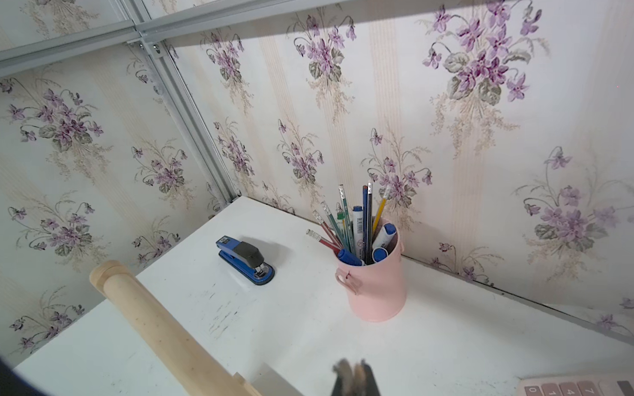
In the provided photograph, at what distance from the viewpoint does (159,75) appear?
68.6 cm

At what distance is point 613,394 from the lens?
0.247m

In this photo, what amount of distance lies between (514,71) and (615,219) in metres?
0.193

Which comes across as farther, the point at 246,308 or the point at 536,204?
the point at 246,308

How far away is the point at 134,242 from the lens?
72.4 centimetres

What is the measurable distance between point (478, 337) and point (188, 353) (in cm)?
35.2

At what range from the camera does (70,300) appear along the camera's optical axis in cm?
65.9

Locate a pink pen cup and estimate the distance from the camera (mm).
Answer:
[373, 281], 362 mm

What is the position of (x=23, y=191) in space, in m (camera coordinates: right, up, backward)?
(-0.520, 0.008, -0.586)

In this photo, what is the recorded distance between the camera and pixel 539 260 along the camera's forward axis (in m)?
0.360

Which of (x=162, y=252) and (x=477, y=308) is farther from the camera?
(x=162, y=252)

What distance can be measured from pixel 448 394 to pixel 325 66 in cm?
43.5

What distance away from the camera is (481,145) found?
340mm

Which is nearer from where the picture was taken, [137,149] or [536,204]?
[536,204]

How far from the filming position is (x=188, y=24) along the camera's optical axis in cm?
53.9

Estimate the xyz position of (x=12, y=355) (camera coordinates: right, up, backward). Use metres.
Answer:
(-0.575, -0.283, -0.608)

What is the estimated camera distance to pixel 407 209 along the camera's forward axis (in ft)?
1.524

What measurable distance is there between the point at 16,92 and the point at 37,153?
96 millimetres
